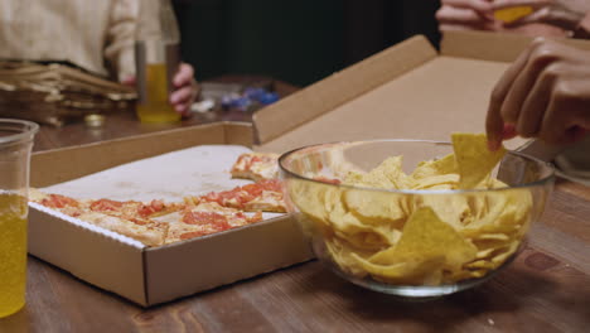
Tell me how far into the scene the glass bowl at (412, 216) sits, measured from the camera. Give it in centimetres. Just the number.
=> 83.0
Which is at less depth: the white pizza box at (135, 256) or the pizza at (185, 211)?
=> white pizza box
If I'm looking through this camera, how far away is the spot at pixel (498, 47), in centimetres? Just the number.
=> 146.0
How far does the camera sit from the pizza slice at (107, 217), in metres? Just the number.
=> 1.042
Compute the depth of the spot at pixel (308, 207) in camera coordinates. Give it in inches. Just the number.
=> 35.5
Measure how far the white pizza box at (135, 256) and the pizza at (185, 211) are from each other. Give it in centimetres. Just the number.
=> 22.8
